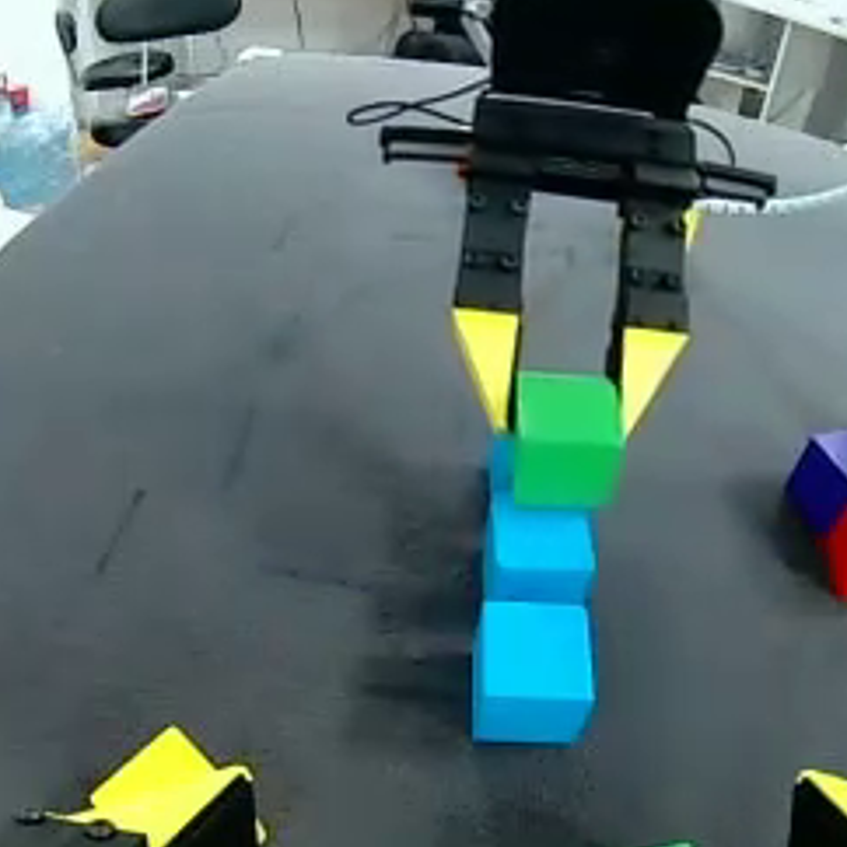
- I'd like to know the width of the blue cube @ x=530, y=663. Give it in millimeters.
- 31 millimeters
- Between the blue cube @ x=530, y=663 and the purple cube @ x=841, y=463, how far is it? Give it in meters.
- 0.156 meters
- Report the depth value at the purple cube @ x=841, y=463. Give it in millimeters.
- 268 millimeters
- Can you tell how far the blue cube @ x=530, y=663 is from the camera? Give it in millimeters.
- 193 millimeters
